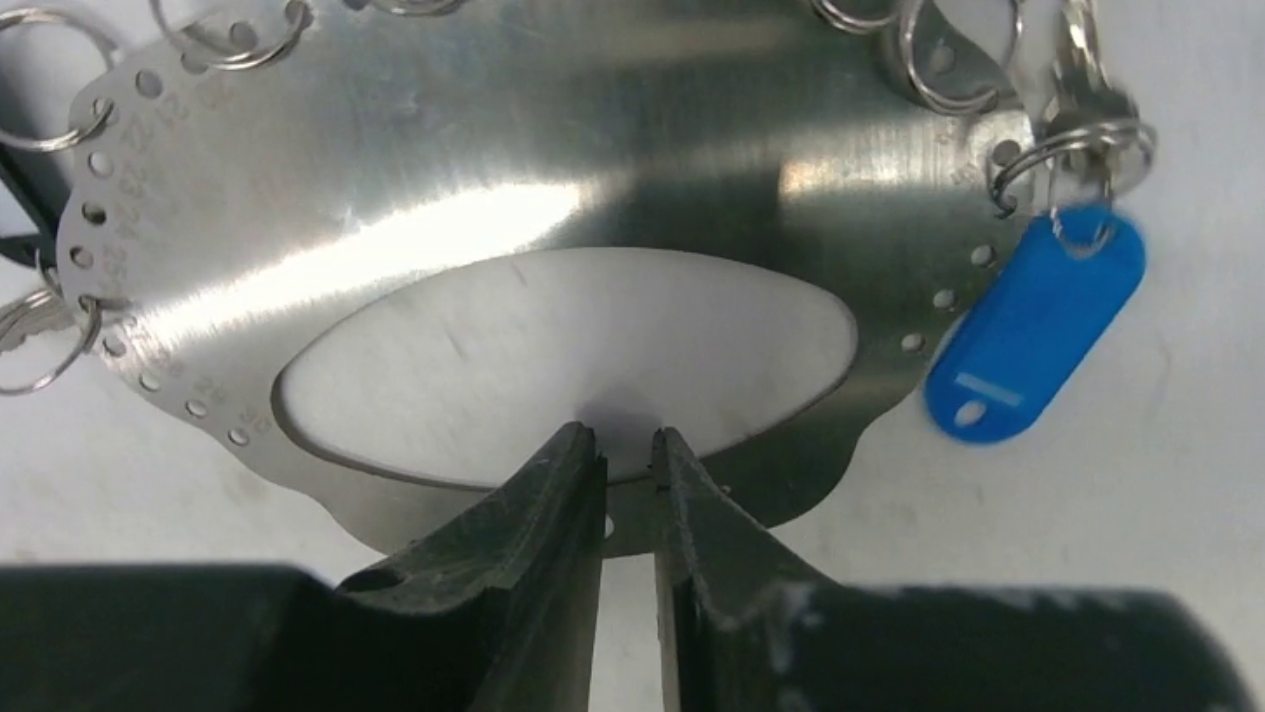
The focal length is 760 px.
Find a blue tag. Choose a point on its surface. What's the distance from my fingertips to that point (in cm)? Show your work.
Where the fingertips would meet: at (622, 439), depth ≈ 14.9 cm
Blue tag: at (1034, 326), depth ≈ 13.0 cm
Ahead = object depth - fingertip depth = 13.0 - 14.9 = -1.9 cm
Right of the fingertips ≈ 7.2 cm
Down from the fingertips ≈ -2.2 cm
Total distance = √(ahead² + right² + down²) = √((-1.9)² + 7.2² + (-2.2)²) = 7.8 cm
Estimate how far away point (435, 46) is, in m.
0.114
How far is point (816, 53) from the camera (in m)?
0.111
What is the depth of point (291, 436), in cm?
15.5
